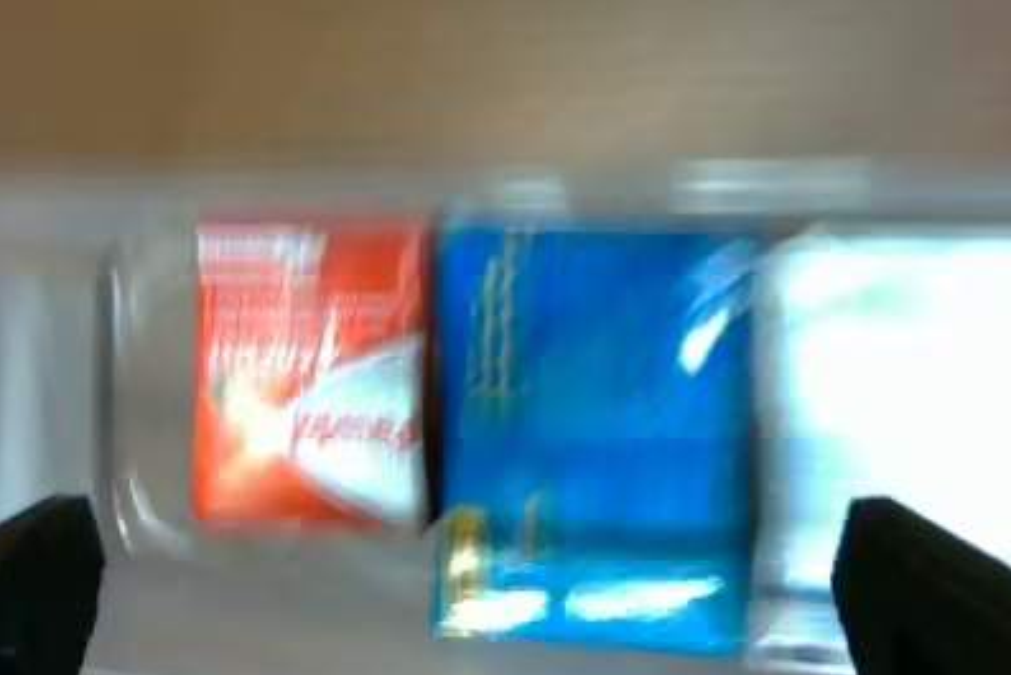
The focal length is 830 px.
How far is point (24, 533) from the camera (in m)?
0.082
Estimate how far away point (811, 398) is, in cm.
20.4
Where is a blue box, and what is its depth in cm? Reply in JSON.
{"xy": [597, 319], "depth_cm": 22.6}
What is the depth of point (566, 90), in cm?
26.5
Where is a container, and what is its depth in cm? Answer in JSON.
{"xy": [8, 294], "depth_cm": 30.6}
